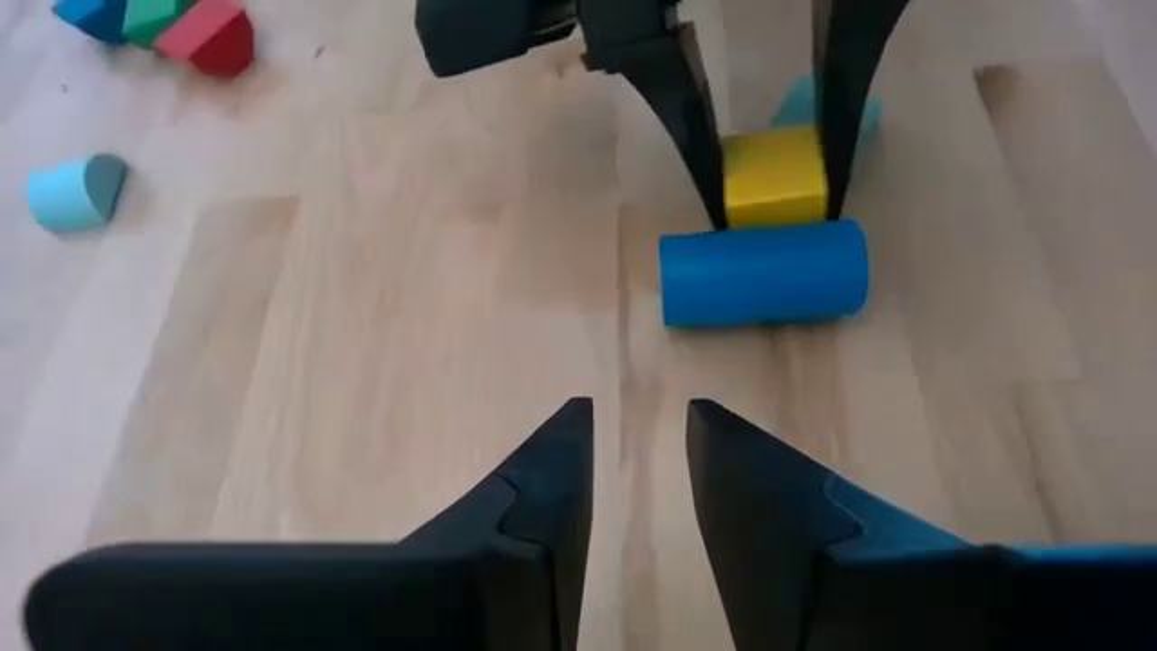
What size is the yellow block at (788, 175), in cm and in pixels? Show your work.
True size ≈ 3.0 cm
Endpoints: (725, 183), (824, 172)
Size in the image = √((824 − 725)² + (183 − 172)²) = 100 px
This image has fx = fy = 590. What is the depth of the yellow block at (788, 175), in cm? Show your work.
Depth = focal length × true size / size in the image = 590 × 3.0 / 100 = 17.7 cm
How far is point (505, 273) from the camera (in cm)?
22.2
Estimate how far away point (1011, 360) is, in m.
0.180
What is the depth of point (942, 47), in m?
0.239
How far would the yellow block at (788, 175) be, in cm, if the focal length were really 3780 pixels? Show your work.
Depth = focal length × true size / size in the image = 3780 × 3.0 / 100 = 113.4 cm
